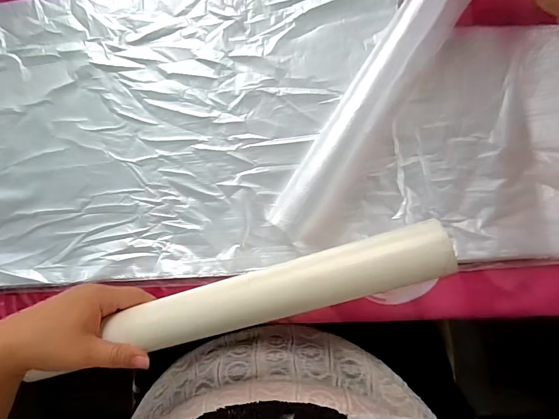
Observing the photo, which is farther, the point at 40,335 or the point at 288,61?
the point at 288,61

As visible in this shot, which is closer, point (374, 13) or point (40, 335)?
point (40, 335)

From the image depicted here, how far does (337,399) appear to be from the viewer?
313 millimetres

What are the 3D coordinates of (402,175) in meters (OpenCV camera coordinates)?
(0.105, -0.029, 0.355)

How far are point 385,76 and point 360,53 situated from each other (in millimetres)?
45

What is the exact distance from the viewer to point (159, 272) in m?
0.349

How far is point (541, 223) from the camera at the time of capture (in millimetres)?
352

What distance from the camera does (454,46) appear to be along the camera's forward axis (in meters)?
0.355

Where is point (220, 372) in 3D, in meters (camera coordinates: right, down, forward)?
(-0.060, 0.161, 0.360)

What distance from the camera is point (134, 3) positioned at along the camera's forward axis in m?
0.356

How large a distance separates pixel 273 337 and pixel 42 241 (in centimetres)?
26.2

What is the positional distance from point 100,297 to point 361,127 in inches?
10.16

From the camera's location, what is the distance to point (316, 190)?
332 millimetres

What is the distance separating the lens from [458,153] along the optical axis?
35.8cm

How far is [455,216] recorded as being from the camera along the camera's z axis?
35.4 centimetres

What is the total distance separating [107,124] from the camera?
353 millimetres

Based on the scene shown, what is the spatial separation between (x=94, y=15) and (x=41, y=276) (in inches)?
10.46

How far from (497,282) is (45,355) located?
373mm

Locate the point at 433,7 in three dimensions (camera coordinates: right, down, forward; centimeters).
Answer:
(11.8, -15.9, 32.6)

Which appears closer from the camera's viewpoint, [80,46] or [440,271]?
[440,271]

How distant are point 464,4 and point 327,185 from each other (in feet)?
0.601
